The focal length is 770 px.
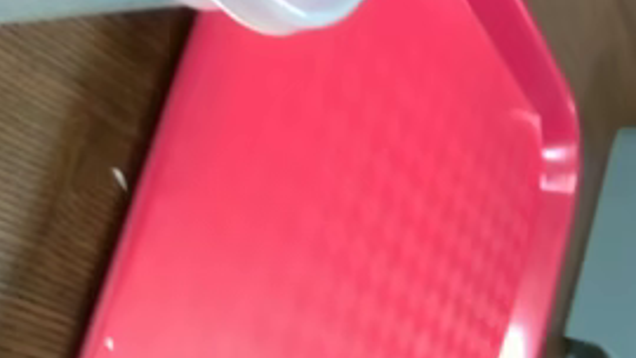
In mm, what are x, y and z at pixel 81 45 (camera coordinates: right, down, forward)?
(-59, -34, 189)

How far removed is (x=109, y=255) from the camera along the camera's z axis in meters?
0.197

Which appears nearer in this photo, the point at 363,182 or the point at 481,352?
the point at 363,182

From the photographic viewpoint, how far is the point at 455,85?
360 millimetres

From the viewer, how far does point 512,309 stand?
1.408 ft

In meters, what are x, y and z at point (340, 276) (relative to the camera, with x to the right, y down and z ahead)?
(0.007, 0.036, 0.287)

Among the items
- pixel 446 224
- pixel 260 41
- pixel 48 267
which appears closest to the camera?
pixel 48 267

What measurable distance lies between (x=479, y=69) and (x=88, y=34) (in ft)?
0.751

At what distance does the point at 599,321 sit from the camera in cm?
50.6

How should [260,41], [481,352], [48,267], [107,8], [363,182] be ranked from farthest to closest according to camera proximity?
1. [481,352]
2. [363,182]
3. [260,41]
4. [48,267]
5. [107,8]

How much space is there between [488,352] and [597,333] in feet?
0.417

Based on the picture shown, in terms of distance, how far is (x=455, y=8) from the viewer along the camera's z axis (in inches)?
14.05

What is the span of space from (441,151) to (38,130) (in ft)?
0.689

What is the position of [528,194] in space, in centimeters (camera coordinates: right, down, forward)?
(11.0, 1.0, 43.8)

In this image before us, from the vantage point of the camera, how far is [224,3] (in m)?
0.090

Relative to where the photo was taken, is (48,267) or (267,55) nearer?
(48,267)

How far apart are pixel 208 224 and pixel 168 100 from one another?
3.9cm

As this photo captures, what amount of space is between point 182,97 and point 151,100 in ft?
0.033

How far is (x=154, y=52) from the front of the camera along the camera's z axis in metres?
0.211

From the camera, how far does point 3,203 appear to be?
6.68 inches

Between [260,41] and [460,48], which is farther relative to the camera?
[460,48]

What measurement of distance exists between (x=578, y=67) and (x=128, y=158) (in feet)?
1.209

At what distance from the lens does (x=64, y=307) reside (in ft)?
0.606
